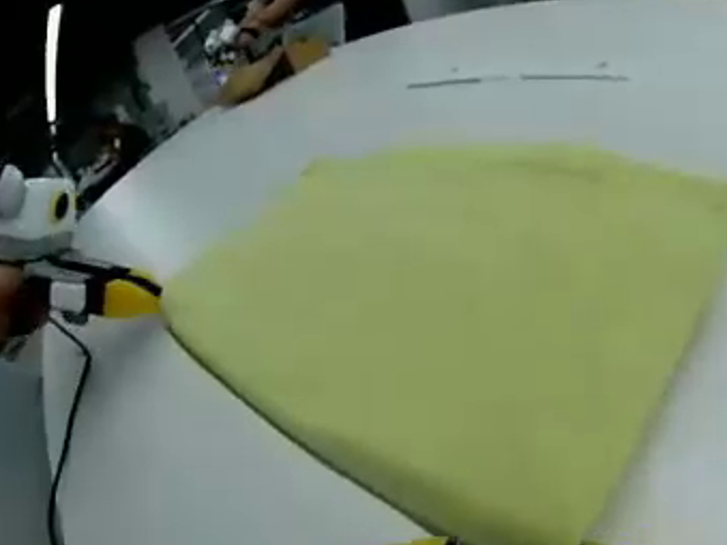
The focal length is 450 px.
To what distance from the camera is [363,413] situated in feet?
0.582

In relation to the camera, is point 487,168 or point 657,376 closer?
point 657,376

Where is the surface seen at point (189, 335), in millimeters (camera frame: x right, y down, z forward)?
(-124, 39, 300)

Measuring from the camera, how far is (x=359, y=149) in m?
0.438

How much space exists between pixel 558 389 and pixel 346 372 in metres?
0.095

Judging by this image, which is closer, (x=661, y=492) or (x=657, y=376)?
(x=661, y=492)

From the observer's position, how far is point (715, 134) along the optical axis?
224 mm

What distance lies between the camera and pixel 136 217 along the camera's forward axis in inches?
30.27

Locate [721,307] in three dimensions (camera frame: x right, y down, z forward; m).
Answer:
(0.135, 0.010, 0.134)

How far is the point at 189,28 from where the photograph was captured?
524.5 centimetres

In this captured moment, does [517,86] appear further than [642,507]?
Yes

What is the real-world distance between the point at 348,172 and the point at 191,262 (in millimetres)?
165

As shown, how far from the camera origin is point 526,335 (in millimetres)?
167

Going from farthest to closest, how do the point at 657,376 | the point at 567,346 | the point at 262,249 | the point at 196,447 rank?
the point at 262,249 → the point at 196,447 → the point at 567,346 → the point at 657,376

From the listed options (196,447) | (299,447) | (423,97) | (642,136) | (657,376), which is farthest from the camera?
(423,97)

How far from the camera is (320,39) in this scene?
1.316m

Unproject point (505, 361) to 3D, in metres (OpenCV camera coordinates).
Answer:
(0.053, 0.034, 0.163)

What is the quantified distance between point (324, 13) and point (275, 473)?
1.603 meters

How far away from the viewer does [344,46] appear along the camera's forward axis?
141.8 centimetres

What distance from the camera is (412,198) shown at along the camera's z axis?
296 mm

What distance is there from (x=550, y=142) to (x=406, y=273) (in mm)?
148

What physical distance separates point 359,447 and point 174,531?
4.27 inches

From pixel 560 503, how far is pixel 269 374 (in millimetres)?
156
